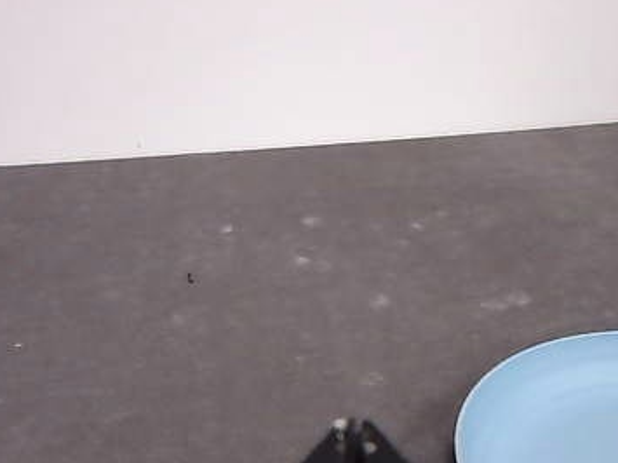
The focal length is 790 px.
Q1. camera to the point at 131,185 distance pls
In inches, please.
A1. Roughly 28.1in.

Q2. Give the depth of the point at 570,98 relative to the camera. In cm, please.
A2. Approximately 82.8cm.

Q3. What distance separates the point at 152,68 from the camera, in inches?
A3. Maybe 29.8in.

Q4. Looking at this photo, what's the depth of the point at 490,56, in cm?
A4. It's roughly 79.6cm from the lens.

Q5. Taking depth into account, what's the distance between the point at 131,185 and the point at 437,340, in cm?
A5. The distance is about 36.8cm.

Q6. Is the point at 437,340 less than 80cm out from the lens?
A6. yes

